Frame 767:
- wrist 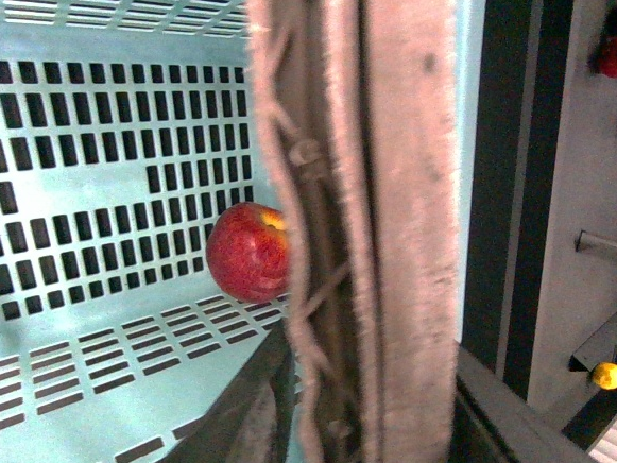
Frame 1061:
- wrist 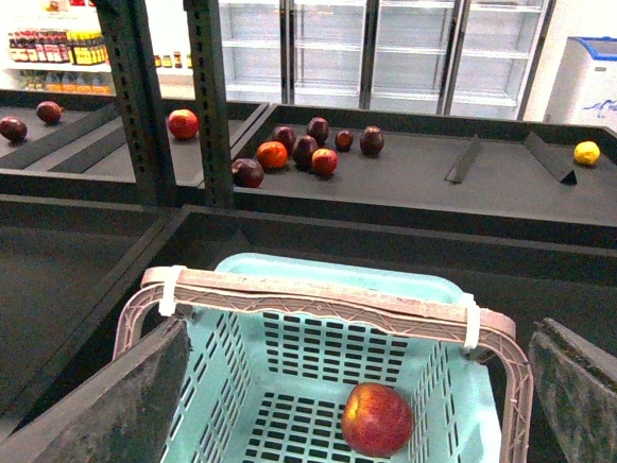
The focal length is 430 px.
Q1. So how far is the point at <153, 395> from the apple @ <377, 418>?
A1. 453 millimeters

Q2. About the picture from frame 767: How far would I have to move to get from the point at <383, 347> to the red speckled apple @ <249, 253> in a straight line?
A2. 262 millimeters

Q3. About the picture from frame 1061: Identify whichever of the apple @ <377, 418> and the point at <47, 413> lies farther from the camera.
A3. the apple @ <377, 418>

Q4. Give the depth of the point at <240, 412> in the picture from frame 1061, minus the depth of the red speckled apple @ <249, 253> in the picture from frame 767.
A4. 204 millimeters

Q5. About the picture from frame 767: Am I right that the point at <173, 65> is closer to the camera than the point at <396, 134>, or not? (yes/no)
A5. no

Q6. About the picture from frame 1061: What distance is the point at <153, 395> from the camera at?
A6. 83 millimeters

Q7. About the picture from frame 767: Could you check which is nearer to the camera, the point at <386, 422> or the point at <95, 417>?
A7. the point at <386, 422>

